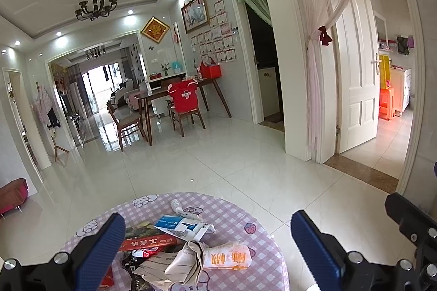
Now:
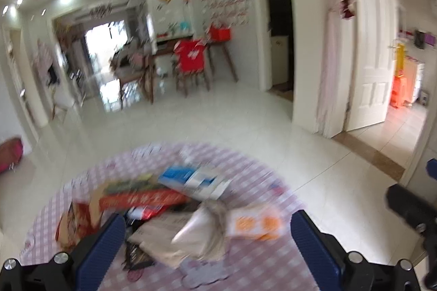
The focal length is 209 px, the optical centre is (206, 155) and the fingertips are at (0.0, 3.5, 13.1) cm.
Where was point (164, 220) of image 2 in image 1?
[160, 257]
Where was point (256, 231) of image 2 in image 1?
[228, 263]
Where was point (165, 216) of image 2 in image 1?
[161, 255]
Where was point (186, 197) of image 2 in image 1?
[176, 239]
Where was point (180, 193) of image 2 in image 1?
[172, 235]
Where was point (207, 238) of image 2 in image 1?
[189, 269]
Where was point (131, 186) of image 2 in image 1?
[133, 232]
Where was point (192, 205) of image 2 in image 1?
[180, 246]
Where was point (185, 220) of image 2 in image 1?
[174, 257]
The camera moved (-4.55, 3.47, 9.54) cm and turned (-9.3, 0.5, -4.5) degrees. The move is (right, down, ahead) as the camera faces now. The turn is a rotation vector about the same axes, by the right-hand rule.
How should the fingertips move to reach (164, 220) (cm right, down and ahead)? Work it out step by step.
In image 1: (160, 257)
Lens distortion: too large to triangulate
Estimated depth ≈ 29.8 cm
Right of the camera ≈ -6.3 cm
Down from the camera ≈ 9.6 cm
Offset = (right, down, depth) − fingertips = (-6.3, 9.6, 29.8) − (0.0, 3.5, 13.1) = (-6.3, 6.1, 16.7) cm
Would the fingertips close on that exact spot? no
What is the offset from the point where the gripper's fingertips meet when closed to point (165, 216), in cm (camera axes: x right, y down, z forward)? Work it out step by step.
In image 1: (161, 255)
Lens distortion: too large to triangulate
Estimated depth ≈ 30.6 cm
Right of the camera ≈ -6.3 cm
Down from the camera ≈ 9.3 cm
Offset = (right, down, depth) − fingertips = (-6.3, 9.3, 30.6) − (0.0, 3.5, 13.1) = (-6.3, 5.8, 17.5) cm
Would the fingertips close on that exact spot? no
